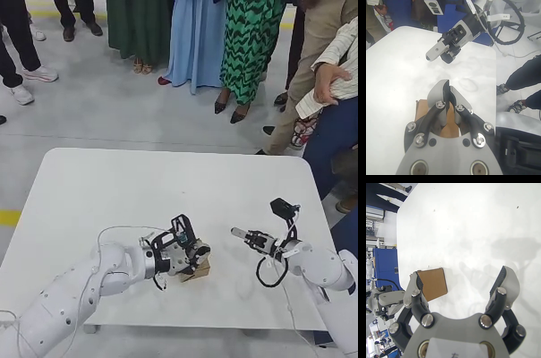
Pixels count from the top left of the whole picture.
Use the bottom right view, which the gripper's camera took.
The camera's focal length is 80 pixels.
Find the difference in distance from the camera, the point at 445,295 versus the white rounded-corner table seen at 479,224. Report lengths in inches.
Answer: 4.1 in
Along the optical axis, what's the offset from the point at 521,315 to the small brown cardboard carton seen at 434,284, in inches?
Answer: 3.7 in
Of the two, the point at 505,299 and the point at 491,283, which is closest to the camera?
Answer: the point at 505,299
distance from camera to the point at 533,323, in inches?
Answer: 4.9 in
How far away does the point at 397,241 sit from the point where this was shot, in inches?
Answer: 24.1 in
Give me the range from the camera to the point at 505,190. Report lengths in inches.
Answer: 5.0 in
